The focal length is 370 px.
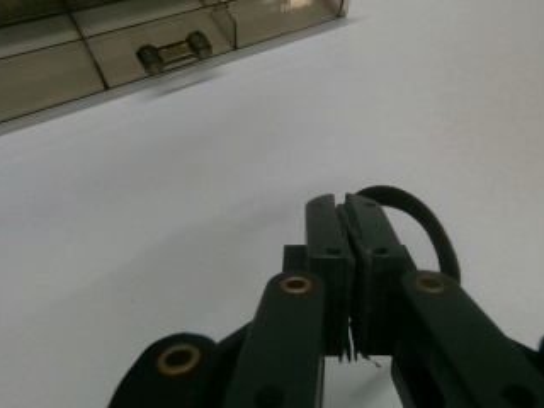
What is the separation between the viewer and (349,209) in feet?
0.33

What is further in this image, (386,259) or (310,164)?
(310,164)

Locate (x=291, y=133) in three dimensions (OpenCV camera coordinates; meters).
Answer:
(0.010, -0.036, 0.186)

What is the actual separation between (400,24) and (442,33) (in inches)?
1.14

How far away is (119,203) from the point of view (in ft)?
0.54

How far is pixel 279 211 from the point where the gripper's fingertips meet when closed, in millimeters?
55

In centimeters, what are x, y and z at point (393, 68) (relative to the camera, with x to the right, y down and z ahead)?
(7.2, -8.0, 21.4)

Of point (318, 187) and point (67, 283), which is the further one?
point (318, 187)

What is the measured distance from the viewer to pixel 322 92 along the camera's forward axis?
20.1 centimetres

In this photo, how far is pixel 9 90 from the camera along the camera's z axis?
0.17 metres

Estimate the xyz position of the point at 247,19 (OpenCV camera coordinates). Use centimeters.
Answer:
(-1.3, -9.8, 19.6)

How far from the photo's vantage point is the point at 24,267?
149 millimetres

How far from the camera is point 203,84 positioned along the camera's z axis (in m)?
0.20

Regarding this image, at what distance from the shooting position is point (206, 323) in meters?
0.14

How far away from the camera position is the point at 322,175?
0.17 metres

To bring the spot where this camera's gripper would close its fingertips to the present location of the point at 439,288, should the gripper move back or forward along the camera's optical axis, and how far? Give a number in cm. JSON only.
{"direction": "back", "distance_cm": 4.3}

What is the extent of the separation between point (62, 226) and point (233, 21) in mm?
128

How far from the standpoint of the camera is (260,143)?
0.18 meters

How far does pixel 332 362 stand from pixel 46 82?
17.0cm

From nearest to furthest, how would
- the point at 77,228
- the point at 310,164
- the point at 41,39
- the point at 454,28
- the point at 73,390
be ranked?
the point at 73,390
the point at 77,228
the point at 310,164
the point at 41,39
the point at 454,28

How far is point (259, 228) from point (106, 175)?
0.07m

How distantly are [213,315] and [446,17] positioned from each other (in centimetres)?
24.2

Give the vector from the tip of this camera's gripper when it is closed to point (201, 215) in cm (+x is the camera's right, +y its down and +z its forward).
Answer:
(-4.9, -0.3, 5.0)

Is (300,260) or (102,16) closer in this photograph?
(300,260)

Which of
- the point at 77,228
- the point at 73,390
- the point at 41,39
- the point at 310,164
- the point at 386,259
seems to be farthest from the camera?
the point at 41,39

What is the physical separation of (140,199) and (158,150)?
0.088ft

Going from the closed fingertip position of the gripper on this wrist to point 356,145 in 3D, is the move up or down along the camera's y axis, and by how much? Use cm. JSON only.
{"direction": "up", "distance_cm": 3.7}
